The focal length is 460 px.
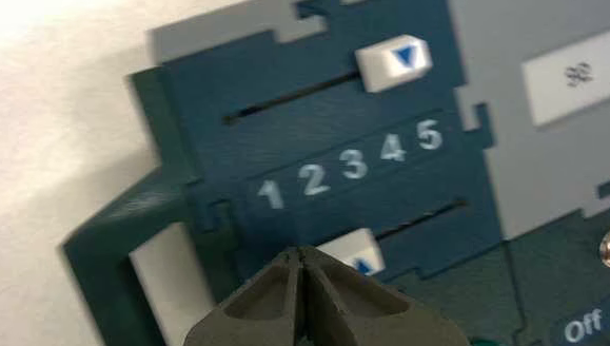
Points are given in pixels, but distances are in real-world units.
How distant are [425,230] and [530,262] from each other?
0.050m

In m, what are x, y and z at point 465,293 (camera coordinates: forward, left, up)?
(0.177, -0.061, -0.046)

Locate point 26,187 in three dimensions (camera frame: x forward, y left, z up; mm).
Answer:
(204, 131, -7)

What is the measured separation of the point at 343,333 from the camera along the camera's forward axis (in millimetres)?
88

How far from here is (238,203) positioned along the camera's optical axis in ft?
0.482

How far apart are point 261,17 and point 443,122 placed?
74mm

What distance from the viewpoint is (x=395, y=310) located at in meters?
0.092

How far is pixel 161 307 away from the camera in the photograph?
22.7 cm

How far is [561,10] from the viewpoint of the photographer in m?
0.179

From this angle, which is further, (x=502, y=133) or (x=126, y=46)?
(x=126, y=46)

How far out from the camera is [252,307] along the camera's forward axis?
3.66 inches

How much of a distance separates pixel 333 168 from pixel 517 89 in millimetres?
78

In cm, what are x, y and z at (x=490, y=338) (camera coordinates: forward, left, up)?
(18.3, -7.3, -6.5)

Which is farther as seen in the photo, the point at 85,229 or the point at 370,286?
the point at 85,229

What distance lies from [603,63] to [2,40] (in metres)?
0.253

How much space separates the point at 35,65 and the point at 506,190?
20.8cm

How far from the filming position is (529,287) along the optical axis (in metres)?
0.186

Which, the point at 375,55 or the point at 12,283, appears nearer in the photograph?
the point at 375,55

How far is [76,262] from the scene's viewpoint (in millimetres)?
133

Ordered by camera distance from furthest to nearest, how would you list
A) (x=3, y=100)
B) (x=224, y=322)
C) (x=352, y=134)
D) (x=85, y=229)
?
(x=3, y=100) > (x=352, y=134) > (x=85, y=229) > (x=224, y=322)

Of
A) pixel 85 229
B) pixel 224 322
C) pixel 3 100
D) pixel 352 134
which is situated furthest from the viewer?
pixel 3 100

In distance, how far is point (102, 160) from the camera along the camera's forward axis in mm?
213

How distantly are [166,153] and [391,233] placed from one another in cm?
8.3
